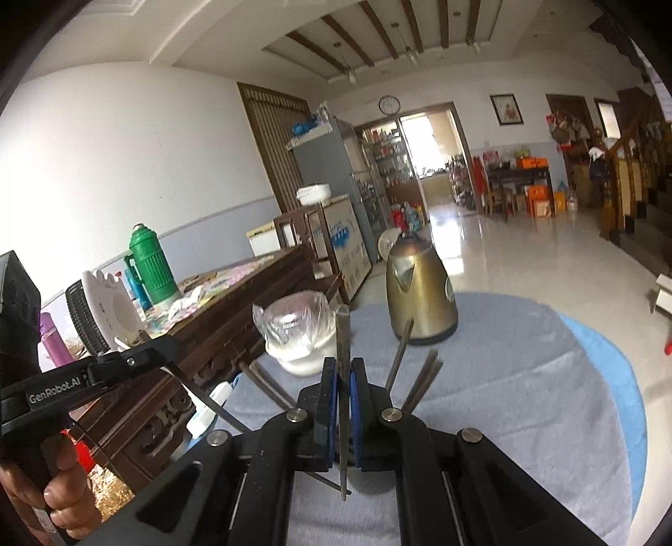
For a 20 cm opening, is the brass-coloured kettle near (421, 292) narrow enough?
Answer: yes
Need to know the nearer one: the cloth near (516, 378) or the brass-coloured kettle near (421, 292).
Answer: the cloth
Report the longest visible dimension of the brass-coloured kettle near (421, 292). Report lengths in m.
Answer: 0.230 m
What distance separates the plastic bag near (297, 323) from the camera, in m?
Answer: 0.512 m
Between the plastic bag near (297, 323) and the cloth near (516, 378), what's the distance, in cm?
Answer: 42.9 cm
